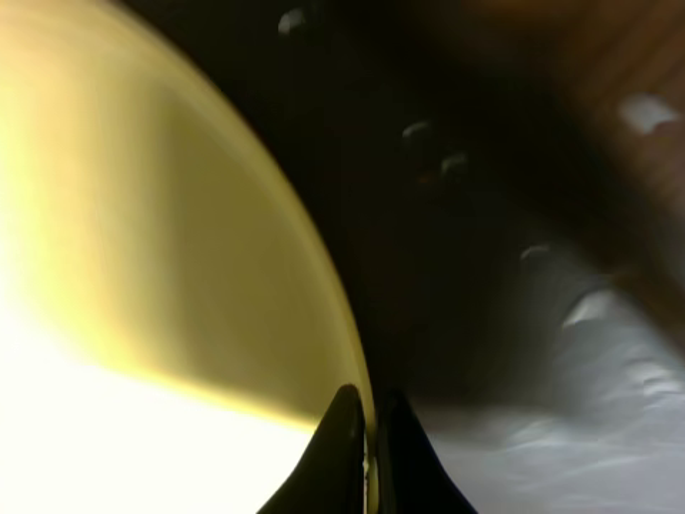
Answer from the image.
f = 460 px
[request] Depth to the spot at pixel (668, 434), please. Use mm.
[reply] 86
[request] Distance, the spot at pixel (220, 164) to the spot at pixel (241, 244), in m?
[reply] 0.017
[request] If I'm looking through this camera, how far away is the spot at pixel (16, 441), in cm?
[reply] 13.4
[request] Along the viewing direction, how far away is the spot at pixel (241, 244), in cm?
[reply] 9.8
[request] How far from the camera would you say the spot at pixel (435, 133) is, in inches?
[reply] 3.3
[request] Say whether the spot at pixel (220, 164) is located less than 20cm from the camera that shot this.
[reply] yep
